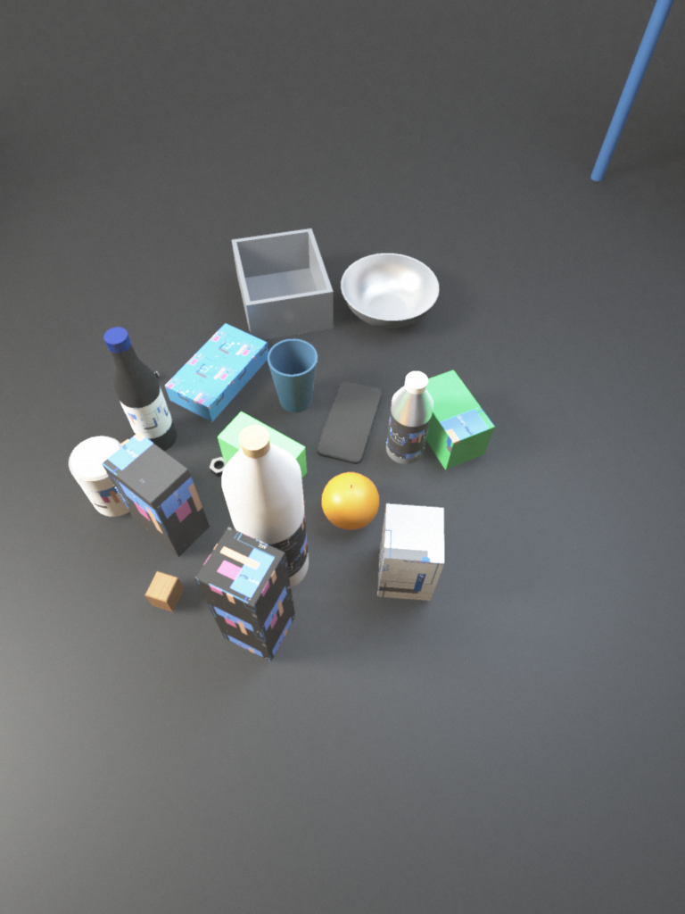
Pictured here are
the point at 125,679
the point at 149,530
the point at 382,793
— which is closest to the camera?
the point at 382,793

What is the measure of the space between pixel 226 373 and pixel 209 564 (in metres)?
0.447

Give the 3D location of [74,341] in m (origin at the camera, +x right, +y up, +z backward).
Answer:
(-0.483, 0.208, -1.103)

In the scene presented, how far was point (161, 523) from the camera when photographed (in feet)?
2.583

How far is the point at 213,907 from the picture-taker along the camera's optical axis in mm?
656

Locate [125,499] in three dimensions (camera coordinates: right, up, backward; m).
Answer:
(-0.296, -0.058, -0.834)

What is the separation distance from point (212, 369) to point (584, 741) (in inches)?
29.96

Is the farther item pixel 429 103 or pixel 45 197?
pixel 429 103

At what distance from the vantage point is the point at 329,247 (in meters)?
1.253

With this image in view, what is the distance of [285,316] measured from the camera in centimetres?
107.6

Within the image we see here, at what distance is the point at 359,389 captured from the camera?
3.407 feet

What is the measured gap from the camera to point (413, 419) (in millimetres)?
868

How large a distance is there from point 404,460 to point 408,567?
242 mm

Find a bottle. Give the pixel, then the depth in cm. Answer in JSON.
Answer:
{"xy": [409, 419], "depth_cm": 87.0}

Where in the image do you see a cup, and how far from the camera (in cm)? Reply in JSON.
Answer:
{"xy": [292, 363], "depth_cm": 100.3}

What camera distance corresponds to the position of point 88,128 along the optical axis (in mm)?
1485

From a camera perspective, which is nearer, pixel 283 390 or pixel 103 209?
pixel 283 390

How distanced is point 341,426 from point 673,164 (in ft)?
3.583

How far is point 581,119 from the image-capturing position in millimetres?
1536
